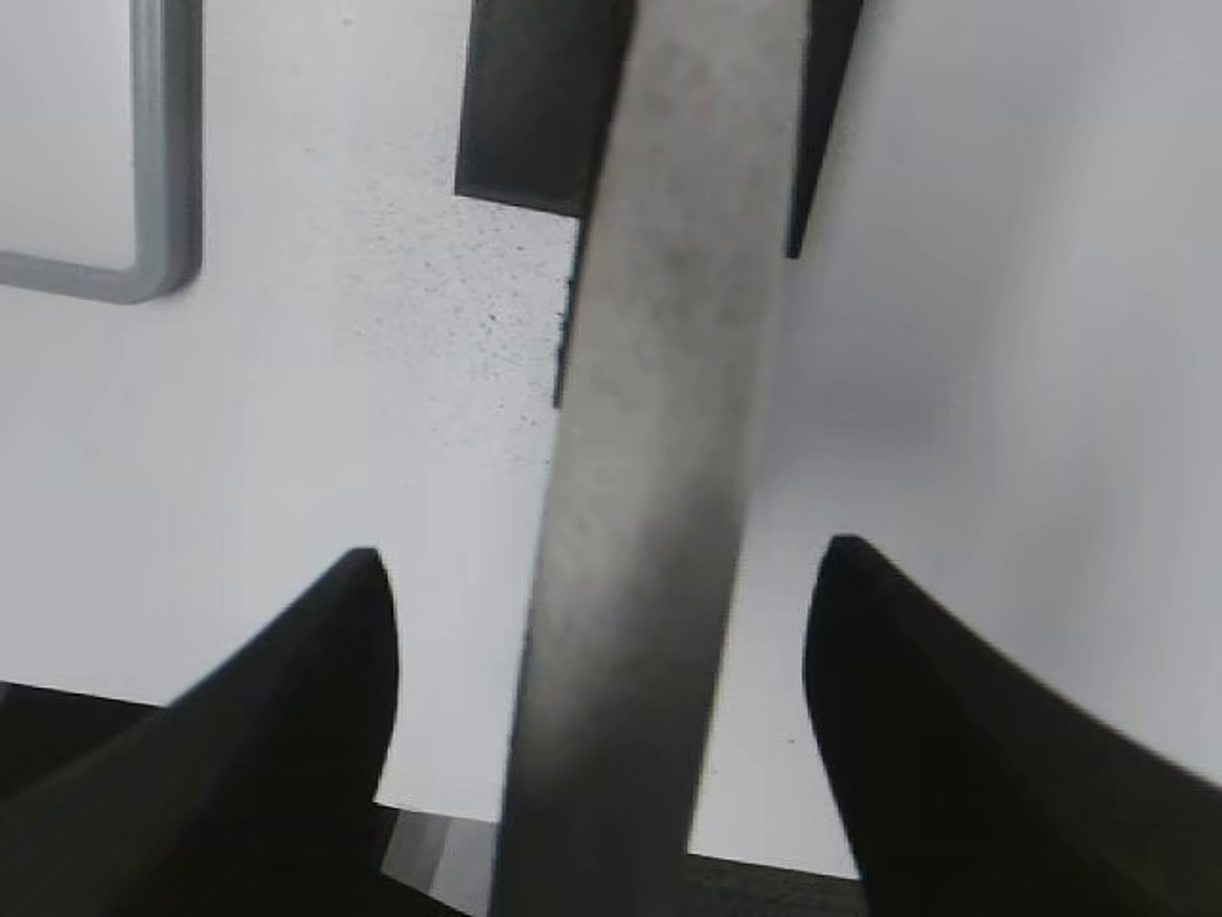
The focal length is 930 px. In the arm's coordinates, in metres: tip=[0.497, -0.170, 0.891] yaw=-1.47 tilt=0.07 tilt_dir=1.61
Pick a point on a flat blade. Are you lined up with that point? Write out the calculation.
Flat blade: pixel (659, 442)
Where the gripper would land: (606, 620)
Error right in the picture ≈ 0.006 m
Error up in the picture ≈ 0.039 m
Picture right, in the arm's axes = (cos(yaw), sin(yaw)) = (cos(-1.47), sin(-1.47)) = (0.101, -0.995)
Picture up, in the arm's axes = (-sin(yaw), cos(yaw)) = (0.995, 0.101)
Move = error right * picture right + error up * picture up = 0.006 * (0.101, -0.995) + 0.039 * (0.995, 0.101) = (0.039, -0.002) m
Goal = tip + move = (0.497, -0.170) + (0.039, -0.002) = (0.536, -0.172) m
Length of the move = sqrt(0.039^2 + (-0.002)^2) = 0.039 m
Lined up (within 0.02 m)? 0.039 >= 0.02, so no
